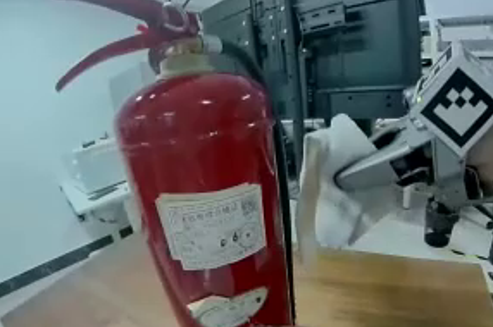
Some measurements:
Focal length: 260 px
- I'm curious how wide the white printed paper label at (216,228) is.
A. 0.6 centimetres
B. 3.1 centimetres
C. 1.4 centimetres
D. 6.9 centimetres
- D.
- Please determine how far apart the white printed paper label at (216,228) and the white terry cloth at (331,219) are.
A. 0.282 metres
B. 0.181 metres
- B.
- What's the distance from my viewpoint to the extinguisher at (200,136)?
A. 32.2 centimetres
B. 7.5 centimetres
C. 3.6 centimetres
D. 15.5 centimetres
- D.
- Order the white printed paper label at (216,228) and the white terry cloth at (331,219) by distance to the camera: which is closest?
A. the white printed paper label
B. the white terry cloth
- A.
